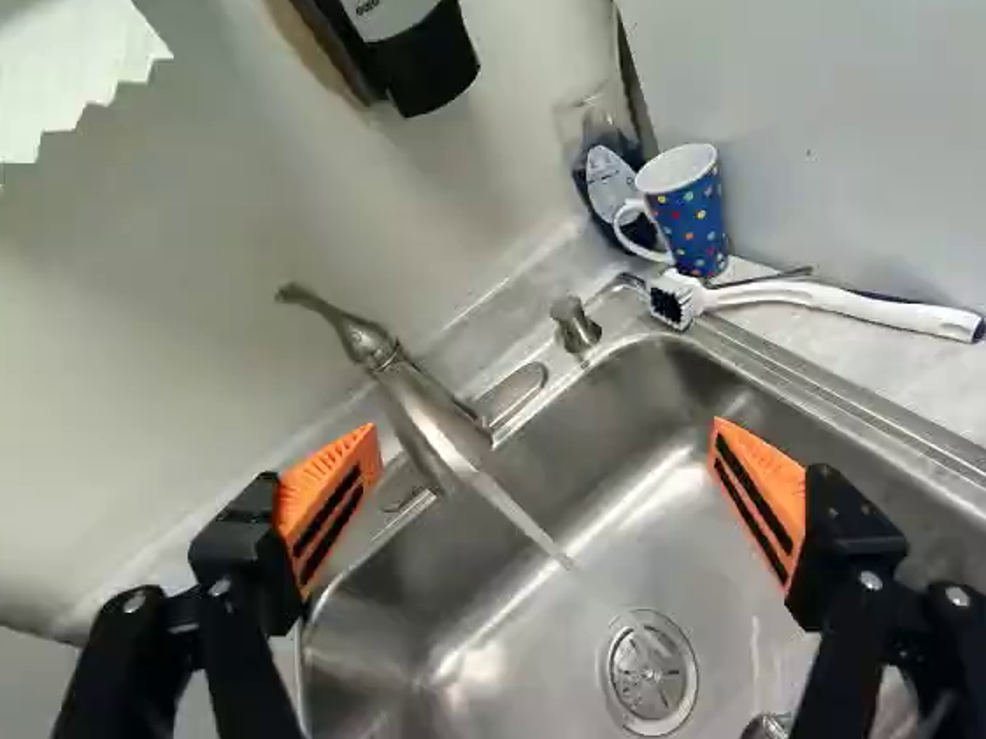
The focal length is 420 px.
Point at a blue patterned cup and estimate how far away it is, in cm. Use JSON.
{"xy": [678, 181], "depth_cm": 45.1}
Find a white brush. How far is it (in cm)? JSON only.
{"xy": [678, 299], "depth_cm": 45.3}
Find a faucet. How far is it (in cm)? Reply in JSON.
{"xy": [444, 439], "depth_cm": 26.5}
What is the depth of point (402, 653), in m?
0.50
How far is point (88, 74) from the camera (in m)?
0.19
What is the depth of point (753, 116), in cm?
38.7
